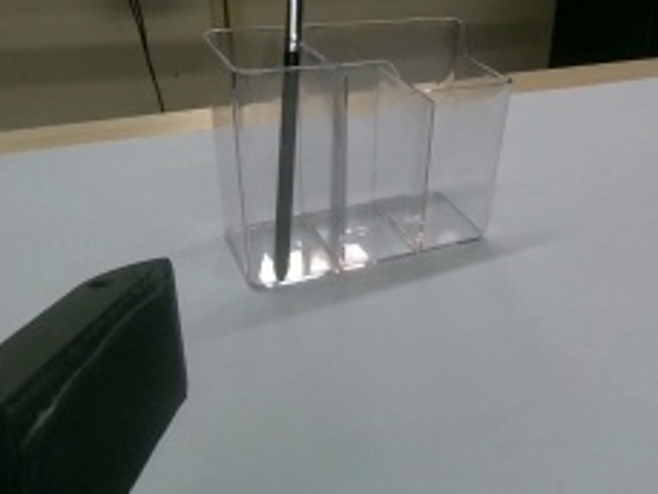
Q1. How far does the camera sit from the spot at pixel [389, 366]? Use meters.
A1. 0.248 meters.

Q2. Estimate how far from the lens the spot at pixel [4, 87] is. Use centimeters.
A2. 137.6 centimeters.

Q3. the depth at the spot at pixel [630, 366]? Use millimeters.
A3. 243 millimeters.

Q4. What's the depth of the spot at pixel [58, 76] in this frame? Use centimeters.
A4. 140.2 centimeters.

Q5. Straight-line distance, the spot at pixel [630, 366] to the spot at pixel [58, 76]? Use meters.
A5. 1.412 meters.

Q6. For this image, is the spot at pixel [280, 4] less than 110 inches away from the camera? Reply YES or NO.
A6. YES.

